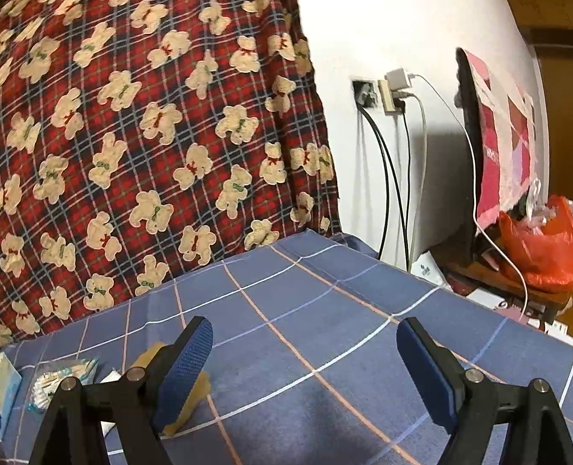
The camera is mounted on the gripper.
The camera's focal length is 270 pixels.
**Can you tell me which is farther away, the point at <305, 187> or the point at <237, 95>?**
The point at <305, 187>.

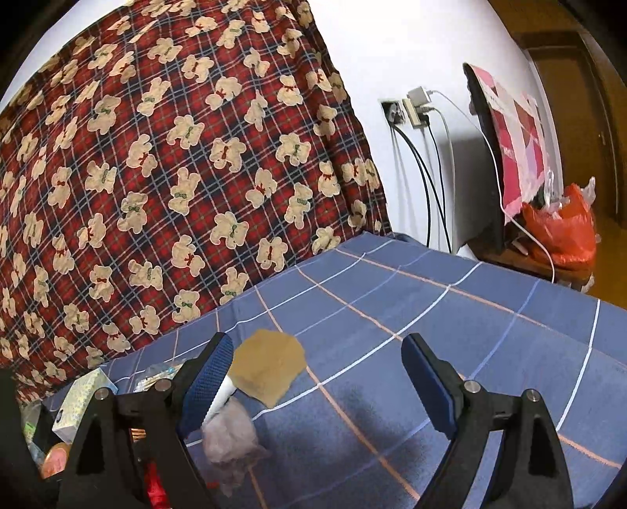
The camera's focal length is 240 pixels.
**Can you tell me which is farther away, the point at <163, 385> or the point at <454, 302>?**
The point at <454, 302>.

